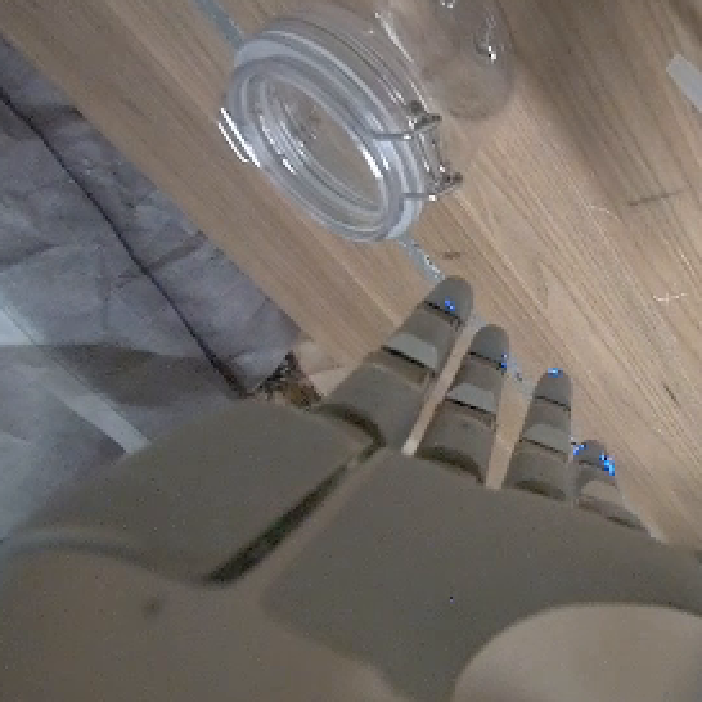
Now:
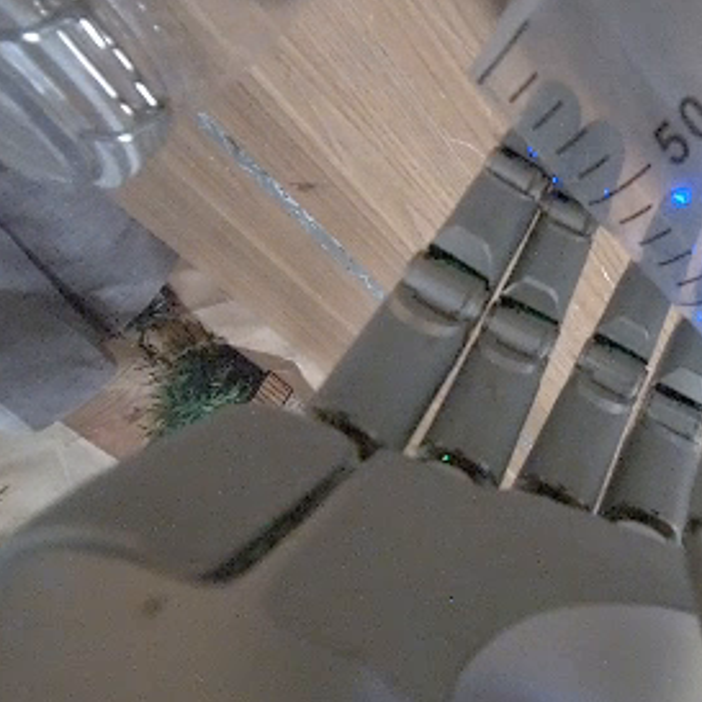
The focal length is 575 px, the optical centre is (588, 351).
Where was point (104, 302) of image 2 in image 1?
[241, 367]
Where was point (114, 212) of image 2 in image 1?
[253, 291]
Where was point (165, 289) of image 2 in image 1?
[289, 357]
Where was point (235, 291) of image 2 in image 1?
[345, 358]
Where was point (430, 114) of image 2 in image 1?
[578, 189]
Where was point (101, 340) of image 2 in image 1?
[238, 399]
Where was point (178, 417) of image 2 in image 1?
hidden
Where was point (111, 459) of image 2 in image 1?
hidden
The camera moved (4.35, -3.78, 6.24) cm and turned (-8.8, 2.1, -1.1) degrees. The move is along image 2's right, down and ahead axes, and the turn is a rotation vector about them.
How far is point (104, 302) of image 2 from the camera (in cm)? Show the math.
Same point in image 1: (241, 367)
Lens distortion: small
With the camera's turn undone = (241, 367) rotated by (8.8, -2.1, 1.1) degrees = (209, 271)
Parallax in x = 209 - 104 = 105 px
Pixels from centre = 209 - 588 = -379 px
Depth = (focal length × move right - pixels from centre × move ahead) / parallax = (575 × 4.35 - (-379) × 6.24) / 105 = (2501.25 - (-2364.96)) / 105 = 4866.21 / 105 = 46.3 cm
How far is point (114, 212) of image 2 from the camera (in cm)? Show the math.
Same point in image 1: (253, 291)
Lens distortion: small, but non-square pixels can throw off triangulation
Depth by eye ≈ 46.5 cm
